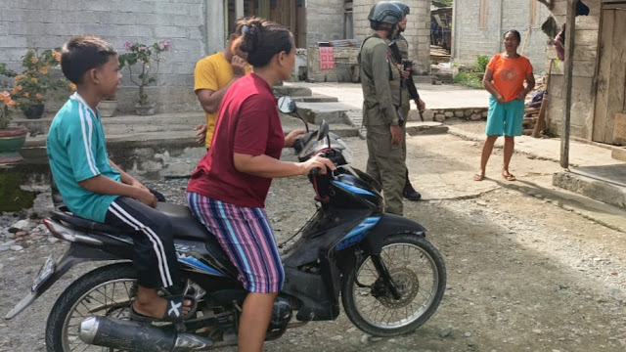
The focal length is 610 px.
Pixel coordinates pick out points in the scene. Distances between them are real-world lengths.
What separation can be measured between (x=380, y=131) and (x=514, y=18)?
62.4 ft

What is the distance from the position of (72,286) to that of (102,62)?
1024 millimetres

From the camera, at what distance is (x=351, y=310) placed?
335cm

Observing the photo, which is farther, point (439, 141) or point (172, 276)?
point (439, 141)

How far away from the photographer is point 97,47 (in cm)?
274

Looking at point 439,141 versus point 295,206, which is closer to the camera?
point 295,206

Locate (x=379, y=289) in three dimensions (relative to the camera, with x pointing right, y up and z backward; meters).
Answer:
(0.37, -0.64, -3.44)

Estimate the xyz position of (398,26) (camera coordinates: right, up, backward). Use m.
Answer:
(0.73, 1.27, -5.20)

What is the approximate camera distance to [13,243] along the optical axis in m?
5.12

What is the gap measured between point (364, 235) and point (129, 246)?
1199mm

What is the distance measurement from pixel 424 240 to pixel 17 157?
4393 millimetres

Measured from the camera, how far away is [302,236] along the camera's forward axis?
3295 mm

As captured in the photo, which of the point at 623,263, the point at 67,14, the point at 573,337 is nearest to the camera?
the point at 573,337

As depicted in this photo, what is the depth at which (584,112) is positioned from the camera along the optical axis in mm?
9031

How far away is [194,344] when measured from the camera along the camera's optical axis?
2.87 meters

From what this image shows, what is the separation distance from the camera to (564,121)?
23.4 ft

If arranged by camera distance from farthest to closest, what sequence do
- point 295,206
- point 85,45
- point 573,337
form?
1. point 295,206
2. point 573,337
3. point 85,45

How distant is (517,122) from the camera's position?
6891mm

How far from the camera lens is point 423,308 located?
3.54 metres

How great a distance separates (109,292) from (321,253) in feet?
3.45

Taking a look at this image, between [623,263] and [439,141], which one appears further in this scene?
[439,141]

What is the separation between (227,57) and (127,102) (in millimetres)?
5274

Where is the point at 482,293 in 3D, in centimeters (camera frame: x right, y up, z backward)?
(112, -78, -406)
